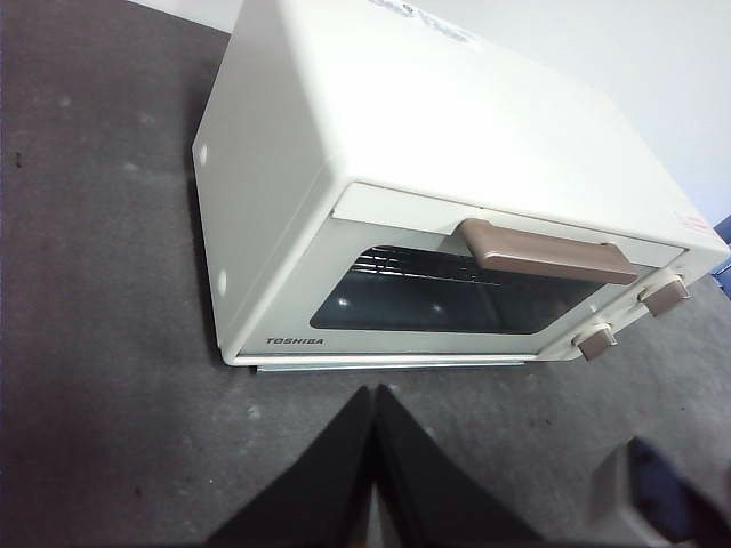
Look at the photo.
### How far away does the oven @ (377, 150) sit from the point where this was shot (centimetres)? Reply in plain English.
Close to 24.3 cm.

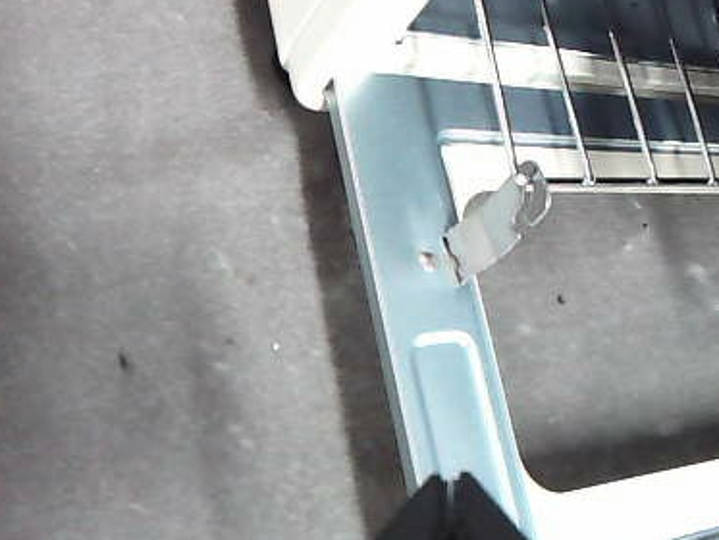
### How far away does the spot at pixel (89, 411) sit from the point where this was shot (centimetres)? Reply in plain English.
Close to 23.0 cm.

